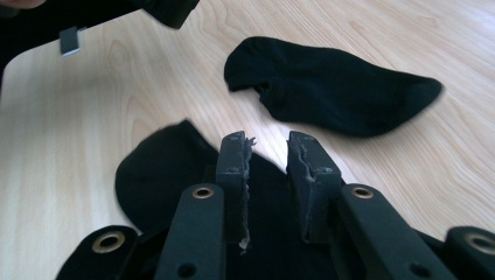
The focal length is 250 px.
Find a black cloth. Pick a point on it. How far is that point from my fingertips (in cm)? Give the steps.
Where the fingertips would meet: pixel (267, 154), depth ≈ 11.2 cm
Black cloth: pixel (322, 89), depth ≈ 19.7 cm
Ahead = object depth - fingertip depth = 19.7 - 11.2 = 8.5 cm
Right of the fingertips ≈ 5.0 cm
Down from the fingertips ≈ -4.6 cm
Total distance = √(ahead² + right² + down²) = √(8.5² + 5.0² + (-4.6)²) = 10.9 cm
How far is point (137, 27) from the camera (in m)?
0.292
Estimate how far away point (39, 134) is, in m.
0.223
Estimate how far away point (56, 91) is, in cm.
25.0
